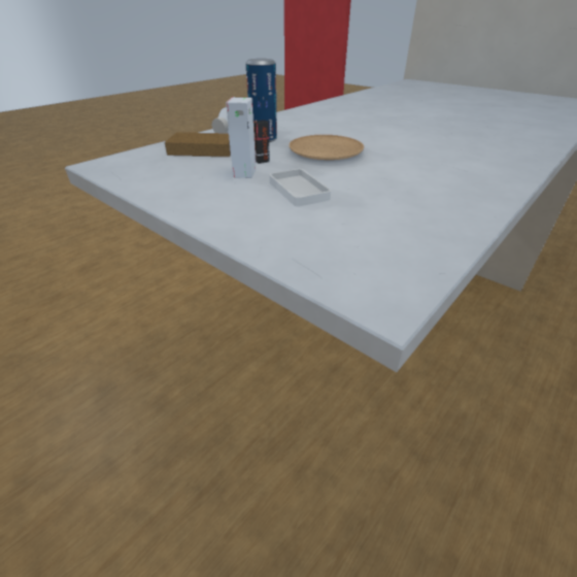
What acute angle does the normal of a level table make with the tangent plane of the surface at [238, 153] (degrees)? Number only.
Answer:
0
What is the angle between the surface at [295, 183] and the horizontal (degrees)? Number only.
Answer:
0
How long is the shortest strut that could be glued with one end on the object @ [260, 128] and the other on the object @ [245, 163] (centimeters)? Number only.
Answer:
3.1
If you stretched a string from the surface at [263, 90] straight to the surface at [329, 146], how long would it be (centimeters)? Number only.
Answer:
15.1
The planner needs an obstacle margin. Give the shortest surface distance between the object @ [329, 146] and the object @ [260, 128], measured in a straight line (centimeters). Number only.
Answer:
4.5
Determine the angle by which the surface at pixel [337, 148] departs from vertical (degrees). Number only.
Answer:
89
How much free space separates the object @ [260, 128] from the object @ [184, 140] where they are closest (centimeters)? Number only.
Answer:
5.0
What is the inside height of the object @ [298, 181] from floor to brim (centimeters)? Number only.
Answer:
1.0
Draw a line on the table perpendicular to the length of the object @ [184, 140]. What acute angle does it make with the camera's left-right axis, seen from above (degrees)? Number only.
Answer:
85
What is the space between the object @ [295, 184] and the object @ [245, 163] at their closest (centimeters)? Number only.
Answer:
3.2
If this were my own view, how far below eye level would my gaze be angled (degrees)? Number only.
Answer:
38
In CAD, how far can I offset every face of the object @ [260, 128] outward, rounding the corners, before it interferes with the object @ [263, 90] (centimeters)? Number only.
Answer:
9.2
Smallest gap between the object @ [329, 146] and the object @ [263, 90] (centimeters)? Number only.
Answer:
4.6
